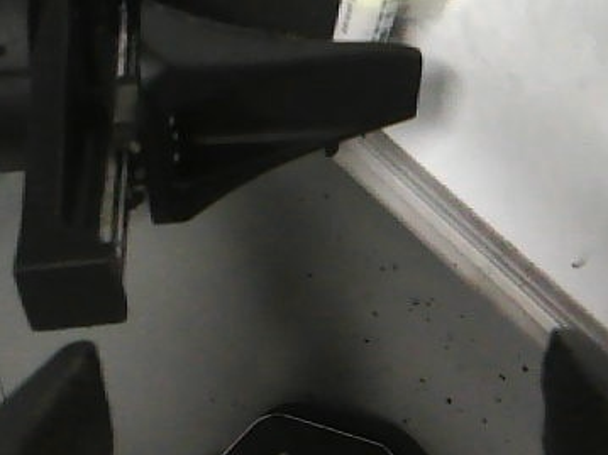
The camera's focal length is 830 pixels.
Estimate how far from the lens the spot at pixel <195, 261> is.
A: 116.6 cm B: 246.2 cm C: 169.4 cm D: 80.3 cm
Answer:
A
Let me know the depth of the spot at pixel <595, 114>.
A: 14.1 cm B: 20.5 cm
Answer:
B
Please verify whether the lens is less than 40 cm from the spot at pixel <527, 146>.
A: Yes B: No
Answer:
A
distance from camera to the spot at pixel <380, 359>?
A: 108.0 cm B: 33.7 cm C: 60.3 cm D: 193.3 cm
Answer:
A
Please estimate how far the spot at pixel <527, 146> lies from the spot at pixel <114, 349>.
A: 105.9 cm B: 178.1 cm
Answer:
A
